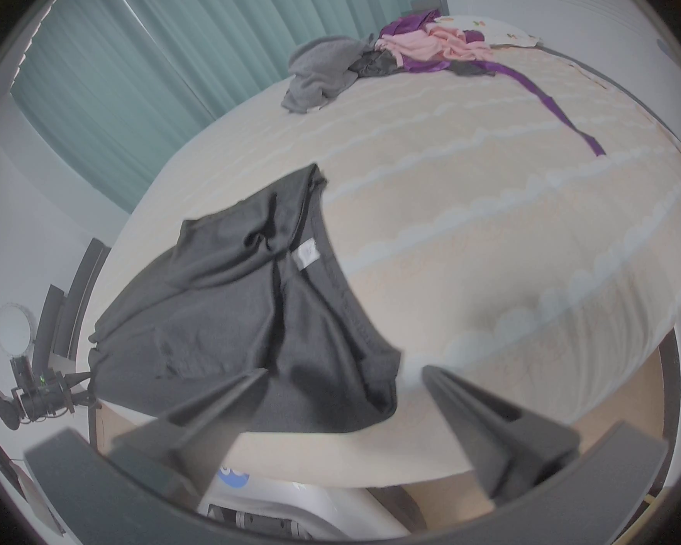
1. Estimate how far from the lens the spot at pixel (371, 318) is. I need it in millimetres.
Approximately 113 mm.
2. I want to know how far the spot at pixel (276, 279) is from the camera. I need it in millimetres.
Approximately 138 mm.
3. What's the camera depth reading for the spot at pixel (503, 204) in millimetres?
Approximately 112 mm.
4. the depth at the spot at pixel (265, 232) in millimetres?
Approximately 163 mm.
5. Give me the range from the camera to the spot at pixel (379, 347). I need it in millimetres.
Approximately 102 mm.
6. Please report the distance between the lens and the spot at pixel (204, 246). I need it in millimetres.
Approximately 185 mm.
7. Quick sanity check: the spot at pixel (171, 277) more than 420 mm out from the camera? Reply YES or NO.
NO.
